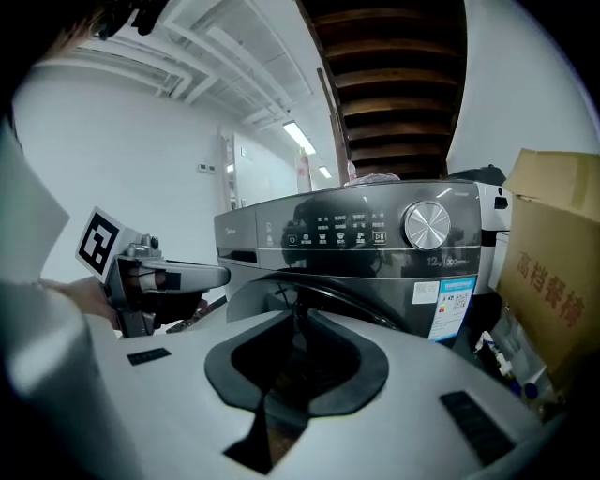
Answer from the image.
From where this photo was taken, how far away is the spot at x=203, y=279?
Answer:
around 13.8 cm
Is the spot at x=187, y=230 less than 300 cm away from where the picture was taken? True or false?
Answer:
true
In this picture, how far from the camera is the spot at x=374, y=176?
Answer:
around 87.8 cm
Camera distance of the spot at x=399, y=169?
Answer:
around 143.8 cm
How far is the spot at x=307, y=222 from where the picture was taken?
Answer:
around 22.0 cm
